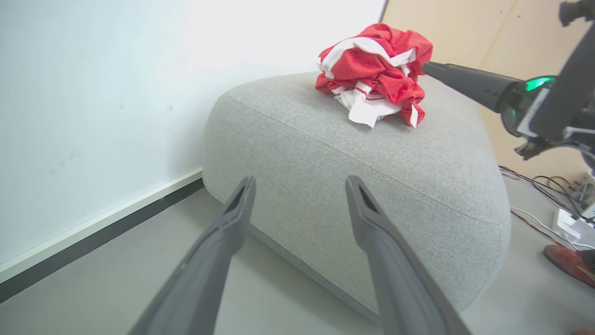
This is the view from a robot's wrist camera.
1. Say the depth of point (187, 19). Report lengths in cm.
Looks like 39.7 cm.
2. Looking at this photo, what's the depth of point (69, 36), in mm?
It's 274 mm away.
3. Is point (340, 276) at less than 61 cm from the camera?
yes
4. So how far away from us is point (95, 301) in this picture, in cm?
Depth: 35.2 cm.
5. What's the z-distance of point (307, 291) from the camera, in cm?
I'd say 46.9 cm.
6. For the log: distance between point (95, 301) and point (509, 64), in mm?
approx 1619 mm
